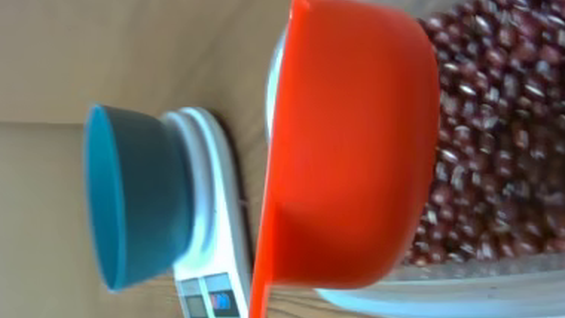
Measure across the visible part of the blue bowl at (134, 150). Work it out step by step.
Real span ~ 13.5 cm
Edge pixels: (130, 112), (149, 276)
Span in pixels = sqrt((149 - 130)**2 + (276 - 112)**2) = 165 px
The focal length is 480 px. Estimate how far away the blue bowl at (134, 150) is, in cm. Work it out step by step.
Distance from the camera = focal length * real span / span in pixels = 480 * 13.5 / 165 = 39.3 cm
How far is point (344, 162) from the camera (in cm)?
9.1
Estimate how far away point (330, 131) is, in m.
0.091
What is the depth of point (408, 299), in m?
0.147
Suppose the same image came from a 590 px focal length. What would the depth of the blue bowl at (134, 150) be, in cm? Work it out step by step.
Distance from the camera = focal length * real span / span in pixels = 590 * 13.5 / 165 = 48.3 cm
